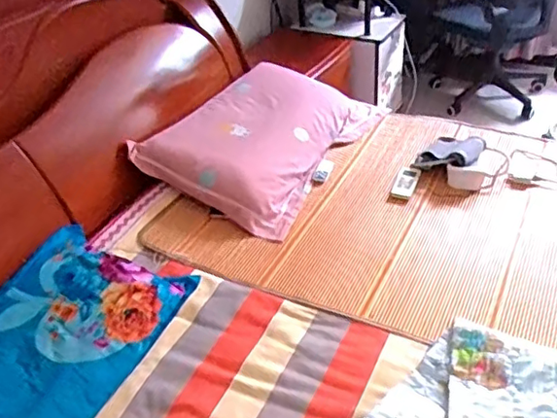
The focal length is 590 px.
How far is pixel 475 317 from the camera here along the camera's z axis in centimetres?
122.6

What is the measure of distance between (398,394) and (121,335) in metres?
0.566

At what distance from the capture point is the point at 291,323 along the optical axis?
49.40 inches

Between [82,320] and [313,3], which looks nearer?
[82,320]

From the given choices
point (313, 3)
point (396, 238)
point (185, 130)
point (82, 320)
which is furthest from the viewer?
point (313, 3)

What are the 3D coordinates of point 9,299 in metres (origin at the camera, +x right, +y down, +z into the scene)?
(-0.572, 0.193, 1.261)

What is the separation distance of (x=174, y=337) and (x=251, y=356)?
0.586ft

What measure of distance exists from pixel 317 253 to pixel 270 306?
219 mm

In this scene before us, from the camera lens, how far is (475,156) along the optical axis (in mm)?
1660

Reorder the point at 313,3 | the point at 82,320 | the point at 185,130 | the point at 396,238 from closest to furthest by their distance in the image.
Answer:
1. the point at 82,320
2. the point at 396,238
3. the point at 185,130
4. the point at 313,3

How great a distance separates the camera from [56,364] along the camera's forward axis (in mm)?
1162

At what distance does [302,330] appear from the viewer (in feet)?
4.072

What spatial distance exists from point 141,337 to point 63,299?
18.4cm

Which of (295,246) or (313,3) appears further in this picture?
(313,3)

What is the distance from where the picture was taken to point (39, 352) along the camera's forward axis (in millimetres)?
1170

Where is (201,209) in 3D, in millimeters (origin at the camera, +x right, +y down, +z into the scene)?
(-203, 1, 1566)

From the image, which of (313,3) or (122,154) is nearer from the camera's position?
(122,154)

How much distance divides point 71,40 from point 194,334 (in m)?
0.893

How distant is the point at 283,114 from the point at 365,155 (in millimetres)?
280

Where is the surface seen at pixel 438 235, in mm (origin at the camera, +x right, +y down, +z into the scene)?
(394, 66, 1459)

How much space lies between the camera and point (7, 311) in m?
1.245

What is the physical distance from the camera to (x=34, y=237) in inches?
60.23

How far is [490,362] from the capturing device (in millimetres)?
1094
